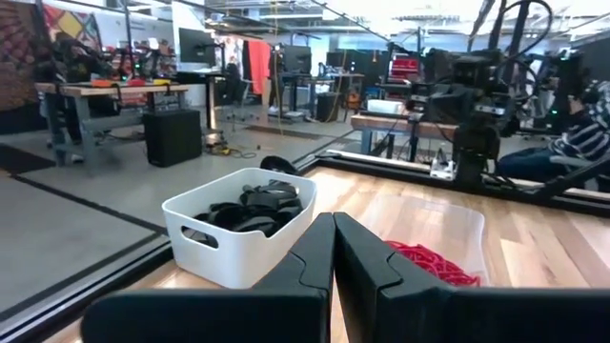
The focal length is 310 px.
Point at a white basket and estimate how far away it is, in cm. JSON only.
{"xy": [233, 265], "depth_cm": 33.8}
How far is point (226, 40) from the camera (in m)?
4.676
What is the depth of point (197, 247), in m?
0.351
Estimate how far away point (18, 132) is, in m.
3.957
